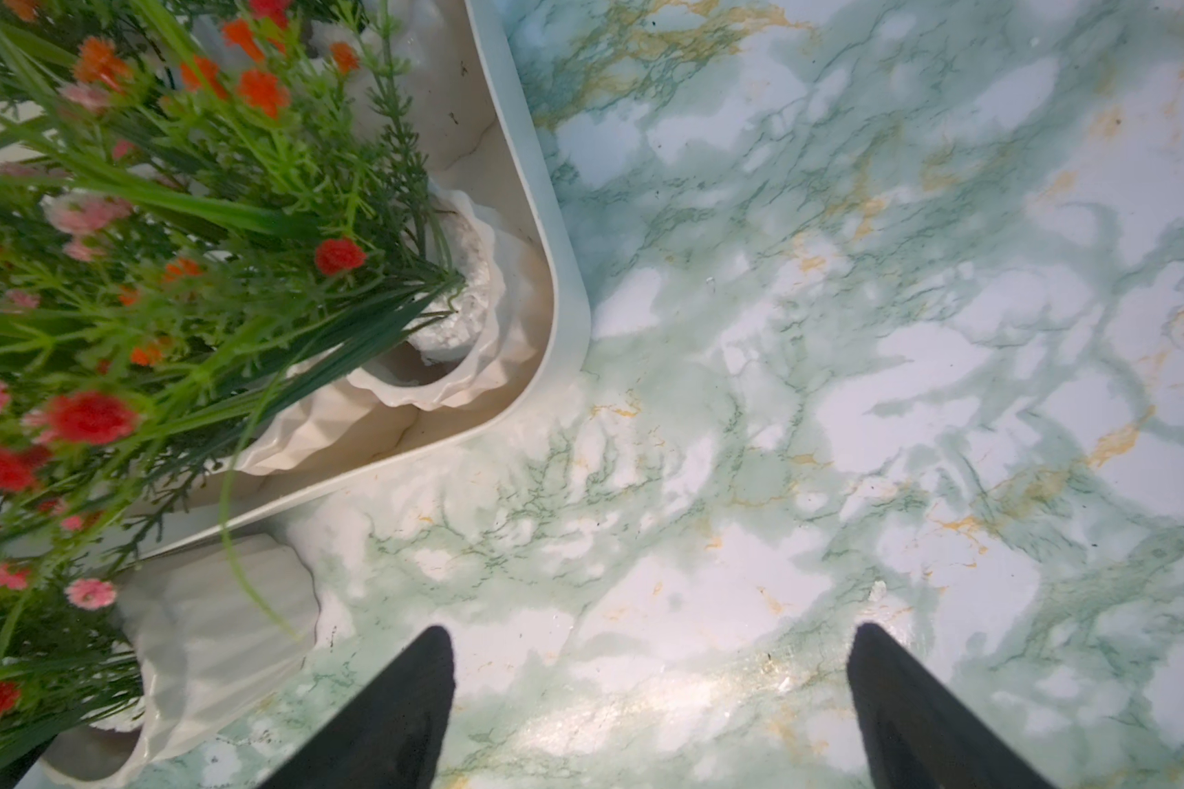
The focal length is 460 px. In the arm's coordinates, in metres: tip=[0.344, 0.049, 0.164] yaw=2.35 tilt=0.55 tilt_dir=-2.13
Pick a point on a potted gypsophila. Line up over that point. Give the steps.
Potted gypsophila: pixel (194, 250)
Where the gripper would land: (680, 512)
Error right in the picture ~ -0.110 m
Error up in the picture ~ 0.082 m
Picture right, in the arm's axes = (cos(yaw), sin(yaw)) = (cos(2.35), sin(2.35)) = (-0.703, 0.711)
Picture up, in the arm's axes = (-sin(yaw), cos(yaw)) = (-0.711, -0.703)
Move = error right * picture right + error up * picture up = -0.110 * (-0.703, 0.711) + 0.082 * (-0.711, -0.703) = (0.019, -0.136) m
New position = tip + move = (0.344, 0.049) + (0.019, -0.136) = (0.363, -0.087) m
Length of the move = sqrt(0.019**2 + (-0.136)**2) = 0.137 m
Lined up before the move (within 0.02 m)? 0.137 >= 0.02, so no
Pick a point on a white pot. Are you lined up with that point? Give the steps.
White pot: pixel (217, 657)
Where the gripper would land: (680, 512)
Error right in the picture ~ -0.219 m
Error up in the picture ~ -0.064 m
Picture right, in the arm's axes = (cos(yaw), sin(yaw)) = (cos(2.35), sin(2.35)) = (-0.703, 0.711)
Picture up, in the arm's axes = (-sin(yaw), cos(yaw)) = (-0.711, -0.703)
Move = error right * picture right + error up * picture up = -0.219 * (-0.703, 0.711) + (-0.064) * (-0.711, -0.703) = (0.199, -0.111) m
New position = tip + move = (0.344, 0.049) + (0.199, -0.111) = (0.543, -0.062) m
Length of the move = sqrt(0.199**2 + (-0.111)**2) = 0.228 m
Lined up (within 0.02 m)? 0.228 >= 0.02, so no
